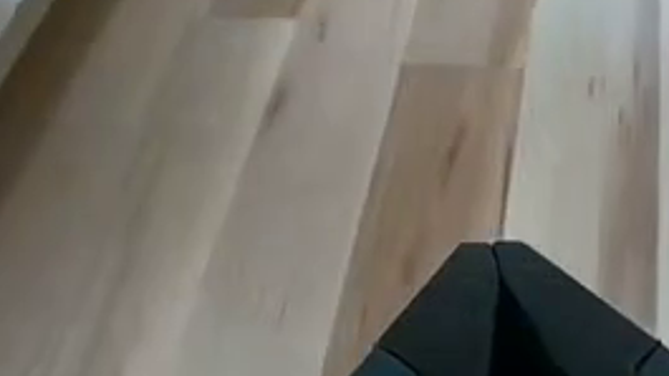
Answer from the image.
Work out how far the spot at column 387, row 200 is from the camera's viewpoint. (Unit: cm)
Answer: 25.2 cm
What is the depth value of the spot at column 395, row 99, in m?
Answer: 0.275 m
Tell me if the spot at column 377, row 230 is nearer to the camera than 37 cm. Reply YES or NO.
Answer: YES
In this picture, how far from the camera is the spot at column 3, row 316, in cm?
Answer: 25.8 cm
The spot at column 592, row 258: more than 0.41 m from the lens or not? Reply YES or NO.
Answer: NO
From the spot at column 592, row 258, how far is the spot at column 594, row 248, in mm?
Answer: 3 mm
